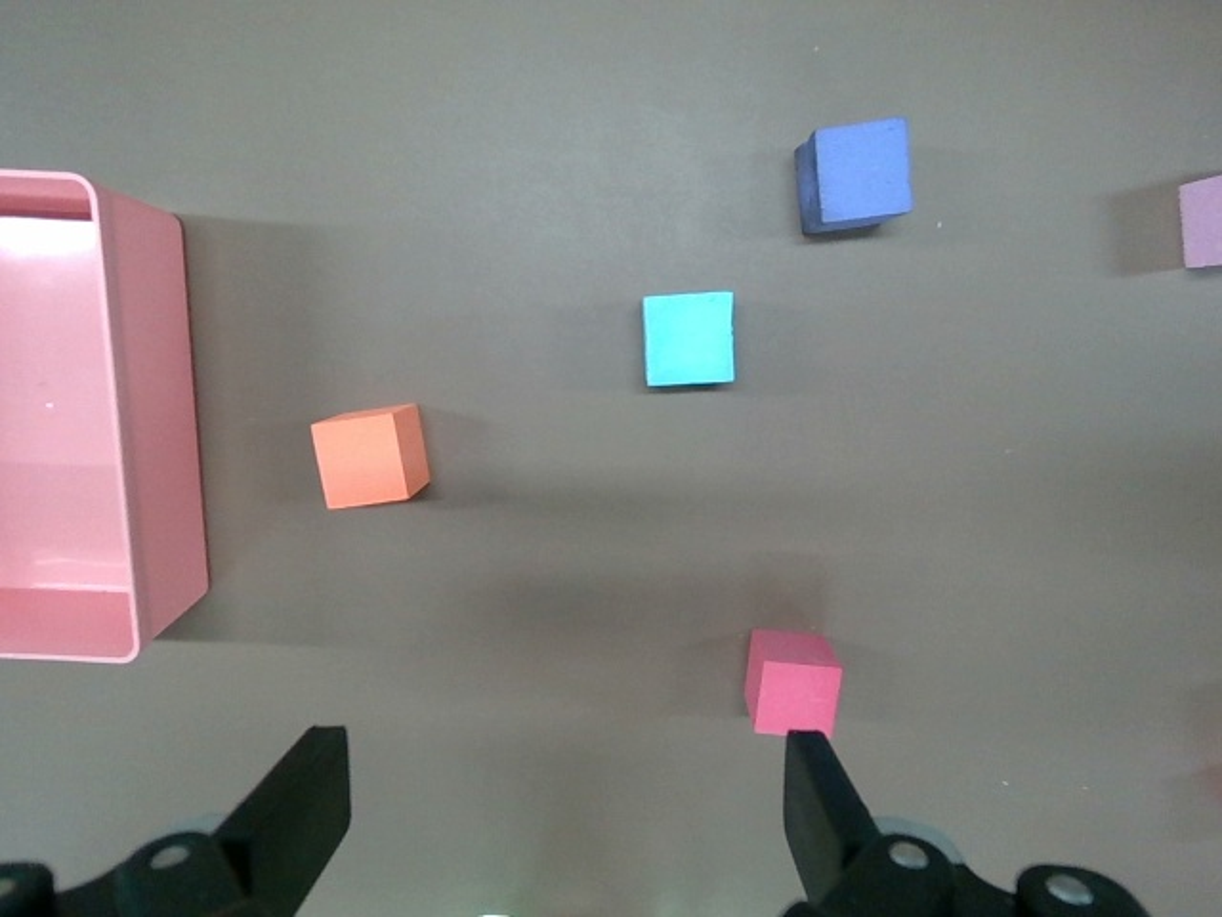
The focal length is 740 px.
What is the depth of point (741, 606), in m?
0.595
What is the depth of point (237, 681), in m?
0.619
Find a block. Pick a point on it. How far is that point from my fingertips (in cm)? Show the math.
Where the fingertips would meet: pixel (570, 746), depth ≈ 16.4 cm
Block: pixel (371, 457), depth ≈ 51.8 cm
Forward = object depth − fingertip depth = 51.8 − 16.4 = 35.4 cm
Right of the fingertips ≈ -16.2 cm
Down from the fingertips ≈ -6.9 cm
Distance = √(forward² + right² + down²) = √(35.4² + (-16.2)² + (-6.9)²) = 39.5 cm
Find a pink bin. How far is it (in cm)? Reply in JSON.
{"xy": [104, 562], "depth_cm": 59.6}
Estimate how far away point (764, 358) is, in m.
0.557
